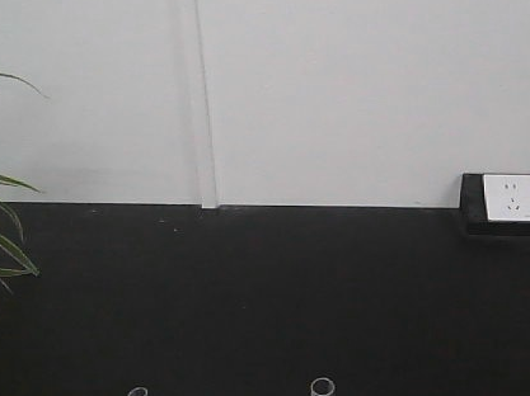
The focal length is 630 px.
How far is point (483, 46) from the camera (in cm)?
96.4
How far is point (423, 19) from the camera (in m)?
0.948
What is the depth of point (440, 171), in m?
1.055
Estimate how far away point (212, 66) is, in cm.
98.5
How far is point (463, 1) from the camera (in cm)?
93.8
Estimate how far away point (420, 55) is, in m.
0.972
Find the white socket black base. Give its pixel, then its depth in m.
(491, 204), 0.997 m
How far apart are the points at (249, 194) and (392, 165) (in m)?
0.252
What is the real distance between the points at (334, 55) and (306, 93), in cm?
7.7
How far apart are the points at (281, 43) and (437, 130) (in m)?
0.287
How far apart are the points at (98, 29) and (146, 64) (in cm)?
8.9
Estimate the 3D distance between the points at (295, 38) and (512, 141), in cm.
39.0
